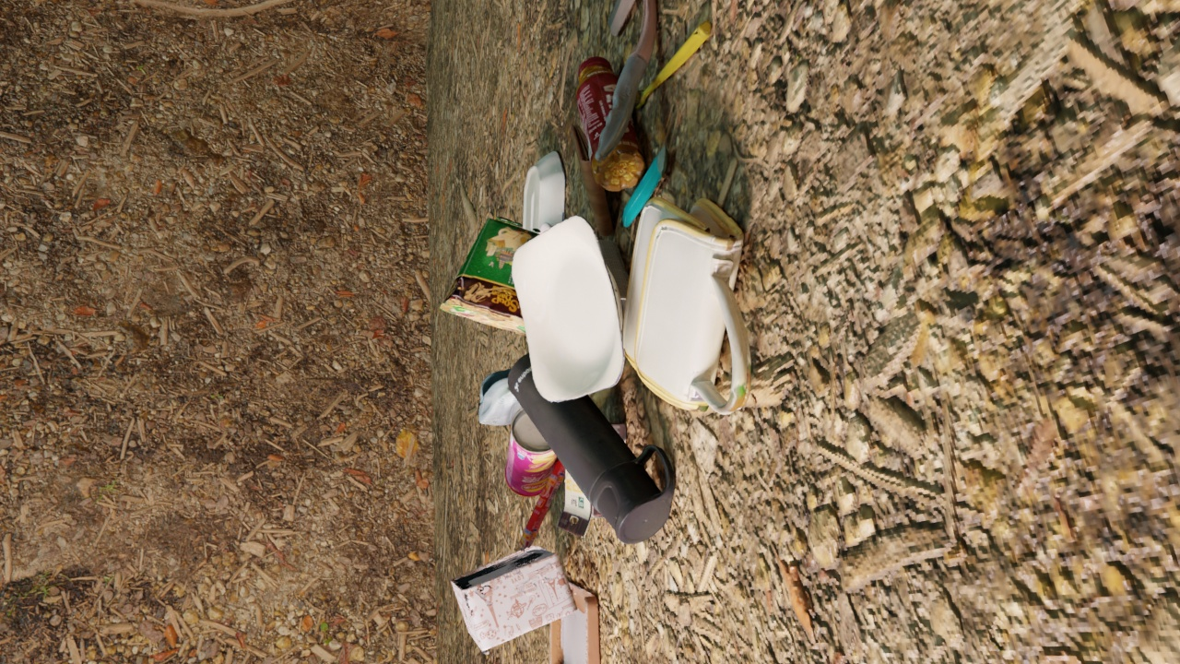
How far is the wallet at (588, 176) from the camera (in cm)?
100.9
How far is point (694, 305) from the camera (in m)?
0.674
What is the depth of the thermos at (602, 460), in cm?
88.1
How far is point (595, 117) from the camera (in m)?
0.908
